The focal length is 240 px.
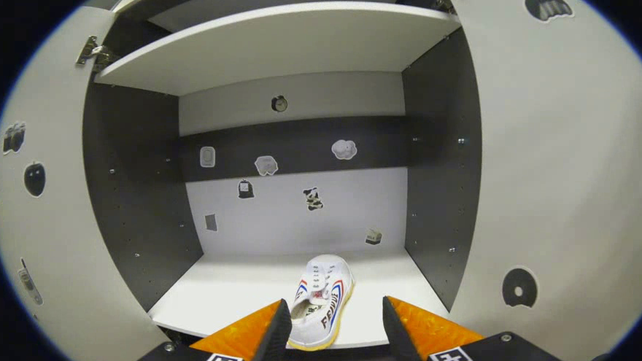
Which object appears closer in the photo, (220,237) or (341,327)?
(341,327)

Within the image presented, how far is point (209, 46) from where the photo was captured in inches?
9.47

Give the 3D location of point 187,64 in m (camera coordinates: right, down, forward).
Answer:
(-0.213, -0.212, 0.282)

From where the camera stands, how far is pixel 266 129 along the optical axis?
0.46 m

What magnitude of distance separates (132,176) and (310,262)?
14.93 inches

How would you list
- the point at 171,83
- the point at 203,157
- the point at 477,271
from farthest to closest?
the point at 203,157
the point at 171,83
the point at 477,271

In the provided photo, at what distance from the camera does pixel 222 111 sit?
1.471 feet

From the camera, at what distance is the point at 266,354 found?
7.8 cm

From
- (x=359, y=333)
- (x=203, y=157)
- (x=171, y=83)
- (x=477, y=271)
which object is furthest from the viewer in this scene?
(x=203, y=157)

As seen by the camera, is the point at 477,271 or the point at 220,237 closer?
the point at 477,271

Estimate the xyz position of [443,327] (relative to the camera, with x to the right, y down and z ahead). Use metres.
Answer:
(0.062, 0.085, 0.084)

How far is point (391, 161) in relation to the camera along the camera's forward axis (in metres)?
0.46

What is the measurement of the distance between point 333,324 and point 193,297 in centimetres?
28.4

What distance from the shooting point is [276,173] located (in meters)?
0.47

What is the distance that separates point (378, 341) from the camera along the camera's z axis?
0.772ft

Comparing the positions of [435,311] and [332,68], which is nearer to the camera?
[435,311]

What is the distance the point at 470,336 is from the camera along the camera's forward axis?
0.225ft

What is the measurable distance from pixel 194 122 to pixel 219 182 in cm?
16.9

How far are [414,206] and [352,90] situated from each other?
293 millimetres

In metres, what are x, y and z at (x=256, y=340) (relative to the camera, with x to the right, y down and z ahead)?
(-0.034, 0.090, 0.087)

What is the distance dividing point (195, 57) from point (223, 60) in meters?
0.05

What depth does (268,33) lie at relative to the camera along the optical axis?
9.50 inches

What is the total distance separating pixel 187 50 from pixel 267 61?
0.15m
